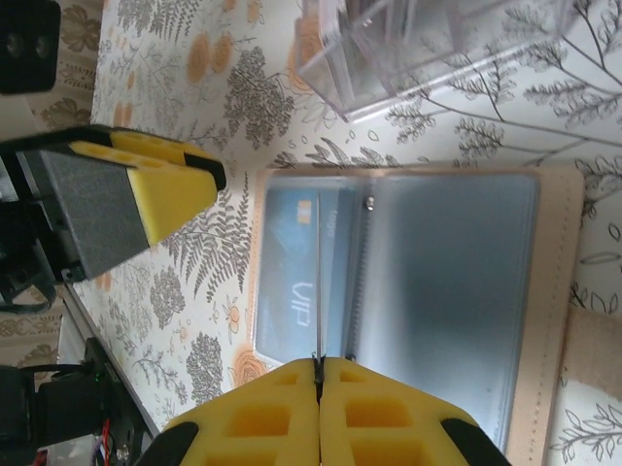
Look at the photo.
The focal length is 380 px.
Input: I'm trying to figure out if point x=498, y=414 or point x=169, y=284 is closer to the camera. Which? Reply in plain English.
Output: Comparing how far point x=498, y=414 and point x=169, y=284 are from the camera, the nearer is point x=498, y=414.
Input: I'm trying to figure out if point x=116, y=433 or point x=466, y=102 is closer to the camera. Which? Reply in plain English.
Output: Comparing how far point x=116, y=433 and point x=466, y=102 are from the camera, the nearer is point x=466, y=102.
Input: I'm trying to figure out if point x=222, y=424 or point x=104, y=438 is closer to the camera. Which? Reply in plain English.
Output: Comparing how far point x=222, y=424 and point x=104, y=438 are from the camera, the nearer is point x=222, y=424.
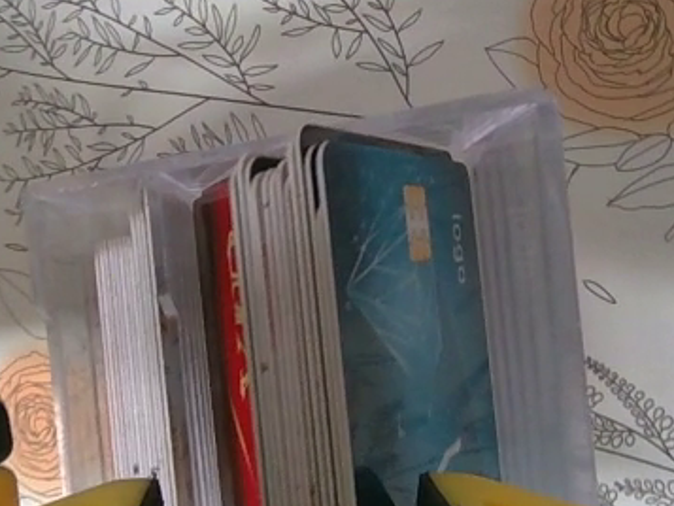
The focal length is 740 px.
Input: I'm trying to figure out if point x=342, y=399 or point x=34, y=29 is closer to the camera. Which? Reply in plain English.
Output: Comparing how far point x=342, y=399 and point x=34, y=29 are from the camera, the nearer is point x=342, y=399.
Input: I'm trying to figure out if point x=125, y=136 or point x=386, y=455 is closer to the camera. Which? Reply in plain English.
Output: Comparing how far point x=125, y=136 and point x=386, y=455 are from the camera, the nearer is point x=386, y=455.
Input: I'm trying to figure out if point x=365, y=433 or point x=155, y=389 is closer to the camera. Which? Reply in plain English.
Output: Comparing how far point x=365, y=433 and point x=155, y=389 are from the camera, the nearer is point x=365, y=433.
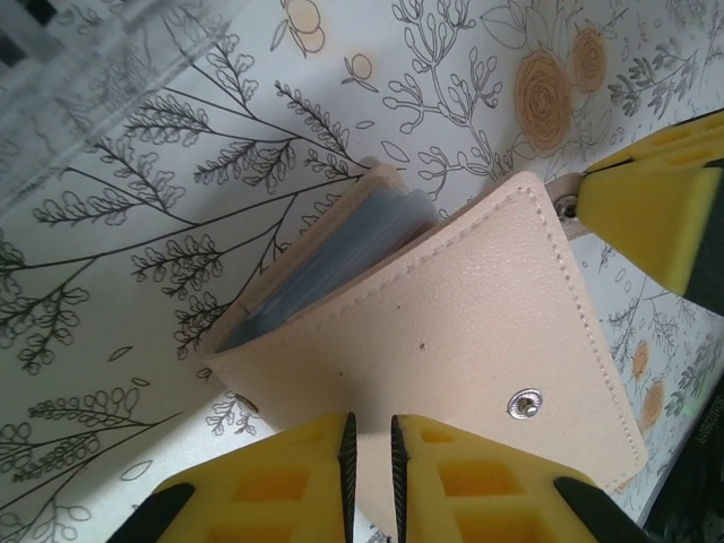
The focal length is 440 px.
Input: I'm trying to figure out if point x=220, y=93 or point x=419, y=131 is closer to the camera. Which? Reply in plain English.
Output: Comparing how far point x=220, y=93 and point x=419, y=131 are from the camera, the nearer is point x=220, y=93.
Input: I'm trying to figure out if point x=572, y=117 or point x=589, y=451 is closer to the camera. Which? Reply in plain English.
Output: Comparing how far point x=572, y=117 and point x=589, y=451 are from the camera, the nearer is point x=589, y=451.
Input: I'm trying to figure out if point x=408, y=85 or point x=644, y=29 is closer to the camera. Which? Reply in plain English.
Output: Comparing how far point x=408, y=85 and point x=644, y=29 are from the camera, the nearer is point x=408, y=85.
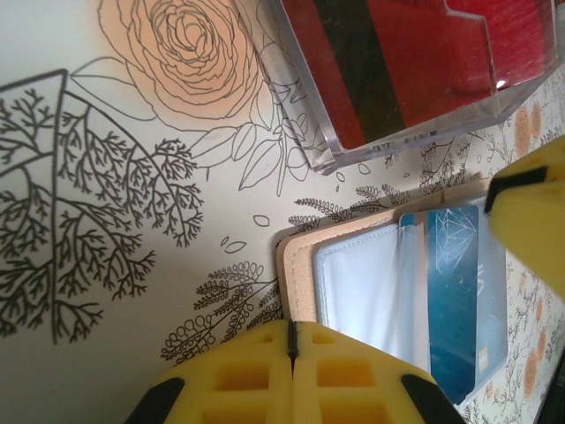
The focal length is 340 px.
Input: I'm trying to figure out if point x=148, y=125 or point x=260, y=310 is closer to the camera. Which? Reply in plain English.
Output: Comparing how far point x=148, y=125 and point x=260, y=310 are from the camera, the nearer is point x=148, y=125.
Input: I'm trying to figure out if point x=141, y=114 or point x=281, y=268 is closer to the camera. Which? Reply in plain English.
Output: Comparing how far point x=141, y=114 and point x=281, y=268 are from the camera, the nearer is point x=141, y=114.
